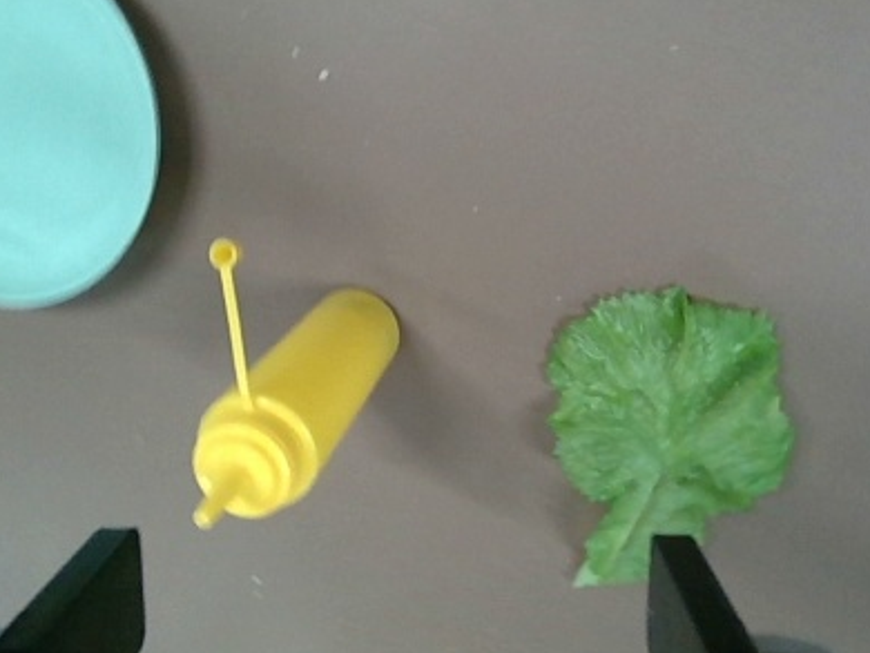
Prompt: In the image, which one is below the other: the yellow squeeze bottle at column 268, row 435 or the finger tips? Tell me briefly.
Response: The finger tips appear below the yellow squeeze bottle at column 268, row 435 in the image.

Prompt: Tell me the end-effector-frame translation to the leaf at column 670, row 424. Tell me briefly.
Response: Go 11.4 cm right, 5.8 cm down and 24.4 cm forward.

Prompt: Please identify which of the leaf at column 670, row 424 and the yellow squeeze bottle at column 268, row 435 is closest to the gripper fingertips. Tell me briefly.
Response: It's the yellow squeeze bottle.

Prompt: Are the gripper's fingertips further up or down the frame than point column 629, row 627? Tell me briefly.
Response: In the frame, the gripper's fingertips appear further up.

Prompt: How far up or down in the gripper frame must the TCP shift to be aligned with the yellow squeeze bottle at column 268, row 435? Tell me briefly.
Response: Shift 2.7 cm down.

